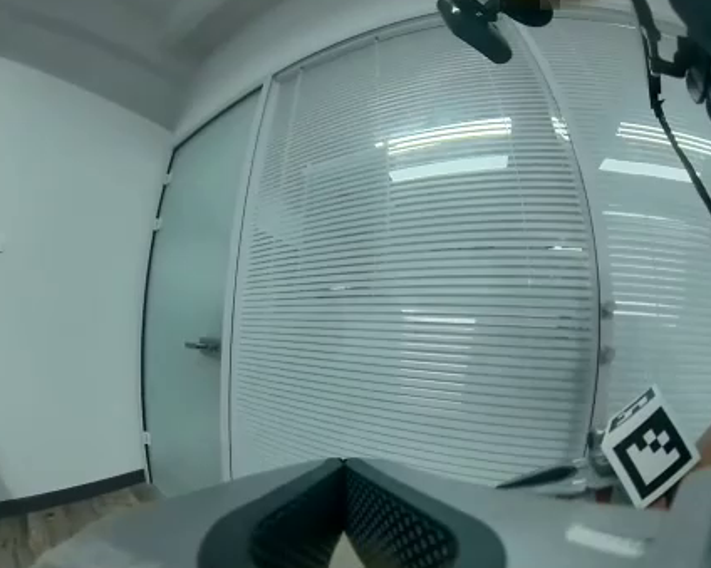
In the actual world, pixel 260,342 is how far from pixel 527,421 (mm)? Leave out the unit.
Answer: 824
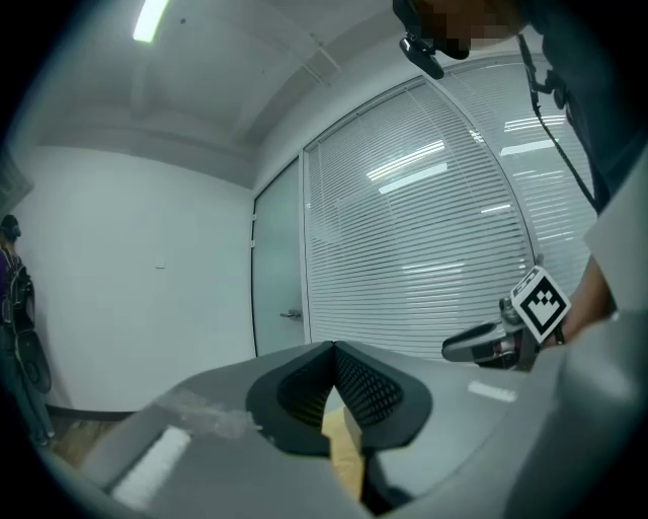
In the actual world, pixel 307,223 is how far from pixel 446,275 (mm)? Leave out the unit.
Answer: 848
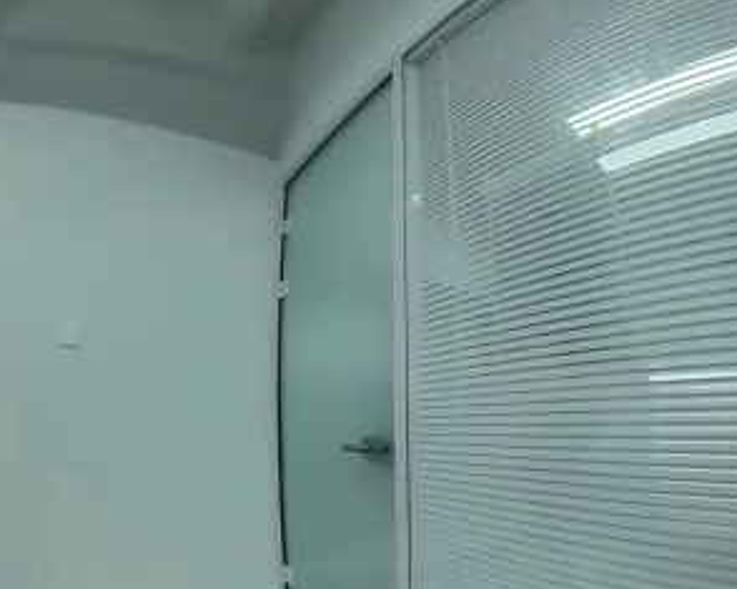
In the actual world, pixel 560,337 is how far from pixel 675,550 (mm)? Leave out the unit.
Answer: 441
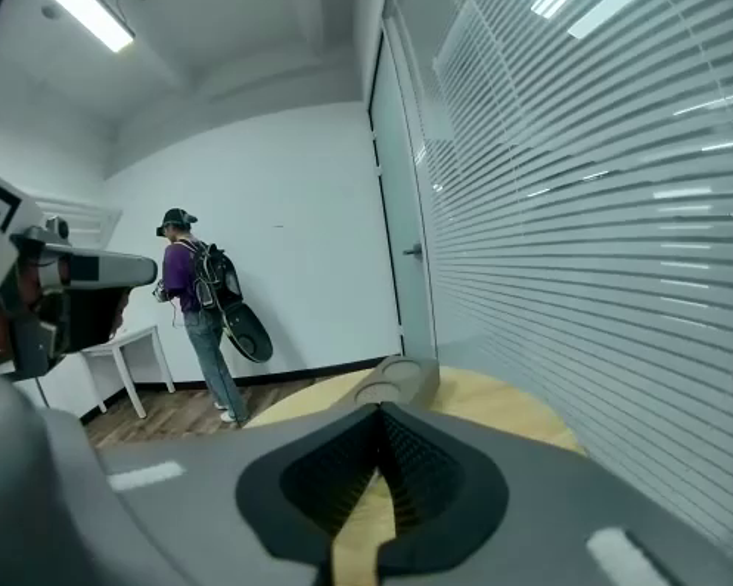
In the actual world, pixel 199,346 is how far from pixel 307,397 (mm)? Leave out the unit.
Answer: 1382
